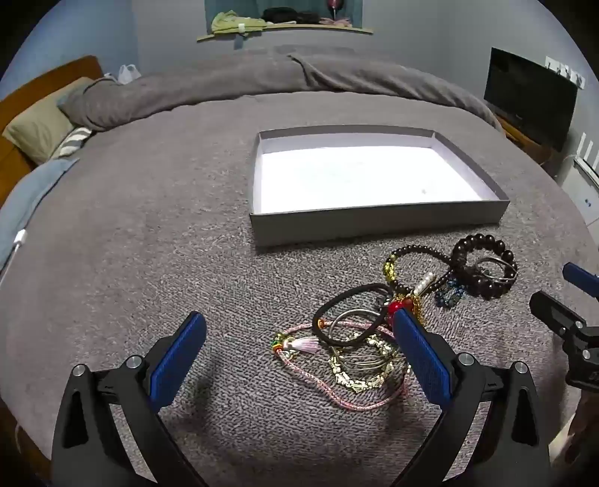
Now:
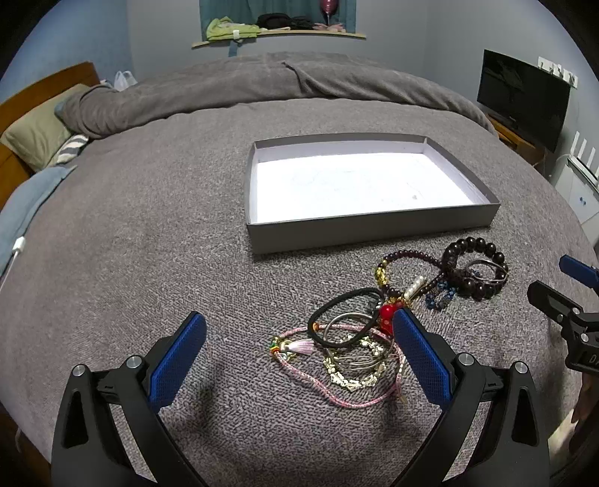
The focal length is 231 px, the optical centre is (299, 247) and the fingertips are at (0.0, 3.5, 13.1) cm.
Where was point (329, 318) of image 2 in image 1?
[335, 314]
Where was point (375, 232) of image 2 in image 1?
[383, 225]
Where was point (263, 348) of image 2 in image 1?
[264, 345]
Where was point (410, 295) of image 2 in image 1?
[419, 292]
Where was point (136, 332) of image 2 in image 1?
[133, 326]
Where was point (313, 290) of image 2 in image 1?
[318, 285]
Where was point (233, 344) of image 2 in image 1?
[233, 341]
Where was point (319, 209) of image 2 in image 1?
[325, 200]
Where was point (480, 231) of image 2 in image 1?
[489, 228]
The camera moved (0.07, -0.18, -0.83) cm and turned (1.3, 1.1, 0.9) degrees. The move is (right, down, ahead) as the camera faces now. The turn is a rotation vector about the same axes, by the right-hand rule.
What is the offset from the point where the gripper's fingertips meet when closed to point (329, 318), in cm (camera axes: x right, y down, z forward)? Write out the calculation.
Match in image 1: (335, 314)
Lens distortion: small
Without the rotation = (335, 314) rotated by (-1.3, -1.1, -0.9) degrees = (332, 319)
Disparity in x = 332 − 329 = 3 px, too small to triangulate
Estimated depth ≈ 16.3 cm
Right of the camera ≈ 2.2 cm
Down from the camera ≈ 5.2 cm
Offset = (right, down, depth) − fingertips = (2.2, 5.2, 16.3) − (0.0, 3.5, 13.1) = (2.2, 1.7, 3.2) cm
If I closed now, would that point be between the fingertips? no
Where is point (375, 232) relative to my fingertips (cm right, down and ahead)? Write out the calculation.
Match in image 1: (383, 225)
Lens distortion: small
Without the rotation = (383, 225) rotated by (-1.3, -1.1, -0.9) degrees = (378, 229)
Disparity in x = 378 − 375 = 3 px, too small to triangulate
Estimated depth ≈ 19.7 cm
Right of the camera ≈ 6.8 cm
Down from the camera ≈ -1.4 cm
Offset = (right, down, depth) − fingertips = (6.8, -1.4, 19.7) − (0.0, 3.5, 13.1) = (6.8, -4.9, 6.6) cm
If I closed now, would that point be between the fingertips? no
